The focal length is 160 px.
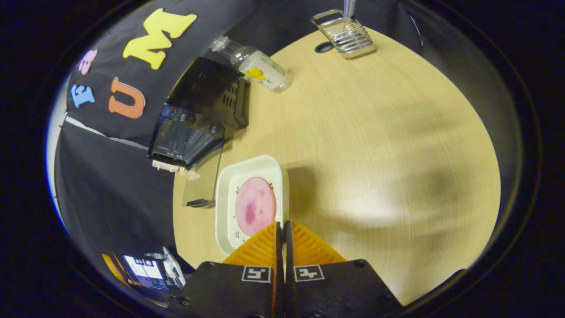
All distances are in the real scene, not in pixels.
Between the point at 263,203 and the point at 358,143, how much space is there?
14.5 cm

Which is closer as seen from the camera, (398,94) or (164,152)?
(398,94)

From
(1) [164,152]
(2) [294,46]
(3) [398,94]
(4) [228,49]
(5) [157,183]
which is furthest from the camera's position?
(5) [157,183]

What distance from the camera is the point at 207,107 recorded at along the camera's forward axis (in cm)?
29.2

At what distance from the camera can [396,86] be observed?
0.163 m

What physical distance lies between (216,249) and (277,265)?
1.264ft

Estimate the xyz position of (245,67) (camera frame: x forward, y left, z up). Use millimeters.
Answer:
(246, 68, 195)

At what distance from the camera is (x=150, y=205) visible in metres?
0.907

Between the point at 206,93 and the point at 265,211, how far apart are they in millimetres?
309

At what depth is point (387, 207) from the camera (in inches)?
5.59

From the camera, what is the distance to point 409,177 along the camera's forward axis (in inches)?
5.33

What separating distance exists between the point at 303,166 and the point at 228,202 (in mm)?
135

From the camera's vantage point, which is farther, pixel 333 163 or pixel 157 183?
pixel 157 183

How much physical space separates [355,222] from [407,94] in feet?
0.678

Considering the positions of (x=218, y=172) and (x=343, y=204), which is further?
(x=218, y=172)

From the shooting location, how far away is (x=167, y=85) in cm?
47.7

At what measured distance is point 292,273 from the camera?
64 mm

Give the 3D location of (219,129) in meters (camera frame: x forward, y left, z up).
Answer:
(0.327, 0.138, 0.075)

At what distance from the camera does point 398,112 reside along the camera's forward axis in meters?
0.159

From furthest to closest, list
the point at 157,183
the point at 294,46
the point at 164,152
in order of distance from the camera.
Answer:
the point at 157,183, the point at 164,152, the point at 294,46

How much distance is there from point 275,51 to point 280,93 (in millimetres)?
338

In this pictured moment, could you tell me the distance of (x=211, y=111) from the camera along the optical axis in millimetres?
298

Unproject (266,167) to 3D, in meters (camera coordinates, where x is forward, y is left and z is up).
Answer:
(0.195, 0.019, -0.012)
